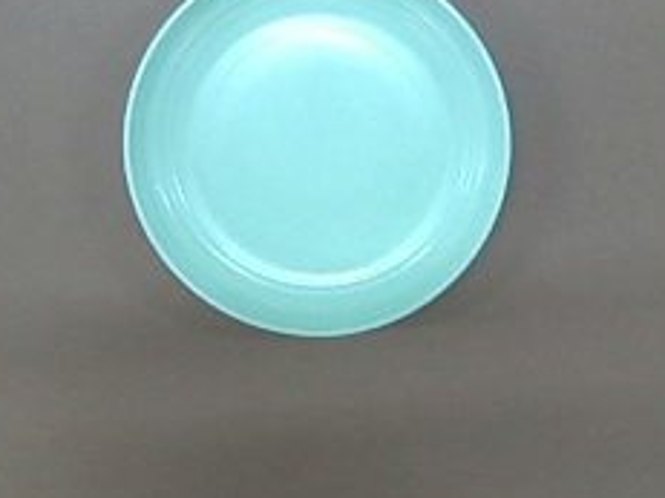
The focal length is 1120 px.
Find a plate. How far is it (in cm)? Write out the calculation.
Location: (315, 110)
Endpoints: (181, 8), (454, 281)
Span in pixels = sqrt((454 - 181)^2 + (281 - 8)^2) = 386 px
Physical span: about 19.7 cm
Depth = focal length * physical span / span in pixels = 1120 * 19.7 / 386 = 57.2 cm
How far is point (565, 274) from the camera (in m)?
0.606
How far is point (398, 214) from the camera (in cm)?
59.3
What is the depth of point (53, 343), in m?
0.611
